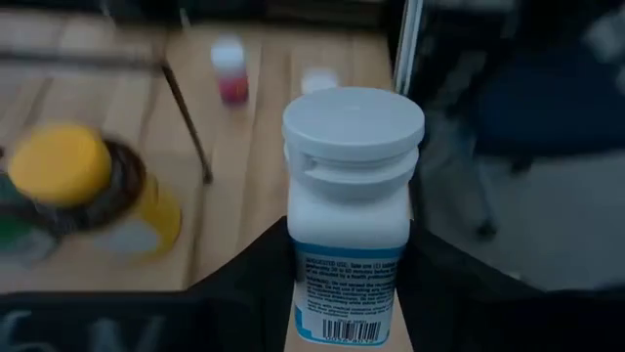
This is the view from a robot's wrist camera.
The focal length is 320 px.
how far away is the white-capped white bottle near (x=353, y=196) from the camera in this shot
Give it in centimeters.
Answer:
I'd say 8.1 cm.
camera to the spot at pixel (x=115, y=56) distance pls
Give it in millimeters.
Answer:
439 mm, roughly.
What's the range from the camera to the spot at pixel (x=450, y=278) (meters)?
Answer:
That's 0.066 m.
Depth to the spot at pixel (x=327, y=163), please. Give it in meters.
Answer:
The spot at pixel (x=327, y=163) sits about 0.078 m away.
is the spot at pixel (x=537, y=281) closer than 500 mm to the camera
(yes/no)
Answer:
No.
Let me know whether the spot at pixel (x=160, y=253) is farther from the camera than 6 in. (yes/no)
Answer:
Yes.
